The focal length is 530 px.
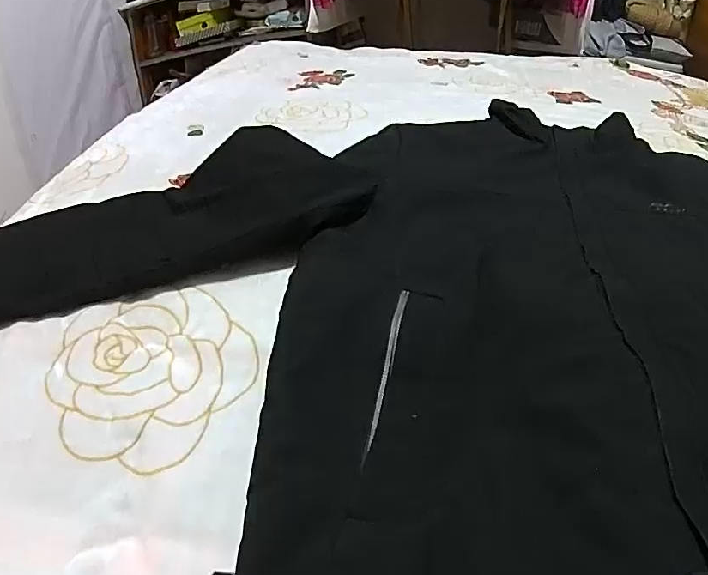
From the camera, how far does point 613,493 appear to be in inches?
8.78

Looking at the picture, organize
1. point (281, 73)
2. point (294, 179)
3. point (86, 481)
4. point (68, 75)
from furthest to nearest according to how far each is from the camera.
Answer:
point (68, 75)
point (281, 73)
point (294, 179)
point (86, 481)

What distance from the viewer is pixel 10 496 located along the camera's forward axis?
11.77 inches

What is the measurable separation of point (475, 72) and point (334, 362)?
3.205 feet

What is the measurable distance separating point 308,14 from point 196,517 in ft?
5.063

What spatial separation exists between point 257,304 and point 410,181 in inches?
8.02

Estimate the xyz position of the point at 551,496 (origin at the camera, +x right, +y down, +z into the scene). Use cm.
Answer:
(9.9, 10.4, 23.8)

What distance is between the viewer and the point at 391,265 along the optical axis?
0.425 metres

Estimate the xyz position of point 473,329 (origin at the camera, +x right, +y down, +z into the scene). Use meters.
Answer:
(0.082, 0.029, 0.356)

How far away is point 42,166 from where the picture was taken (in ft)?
4.605

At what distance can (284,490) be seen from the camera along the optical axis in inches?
10.83

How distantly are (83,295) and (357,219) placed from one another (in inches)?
10.52

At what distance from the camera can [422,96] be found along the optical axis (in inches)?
37.01

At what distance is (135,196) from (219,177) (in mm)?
103

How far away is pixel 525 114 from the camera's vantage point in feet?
2.134

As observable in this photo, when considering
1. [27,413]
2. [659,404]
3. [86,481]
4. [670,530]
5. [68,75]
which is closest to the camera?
[670,530]

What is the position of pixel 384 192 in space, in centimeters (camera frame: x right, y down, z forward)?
(2.7, -9.5, 52.5)

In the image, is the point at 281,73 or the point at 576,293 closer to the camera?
the point at 576,293

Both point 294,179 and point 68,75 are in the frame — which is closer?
point 294,179

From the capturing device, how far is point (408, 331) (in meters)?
0.362

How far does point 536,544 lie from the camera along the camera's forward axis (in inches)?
8.54

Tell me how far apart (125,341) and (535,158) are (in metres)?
0.472

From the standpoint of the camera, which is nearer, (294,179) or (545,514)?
(545,514)
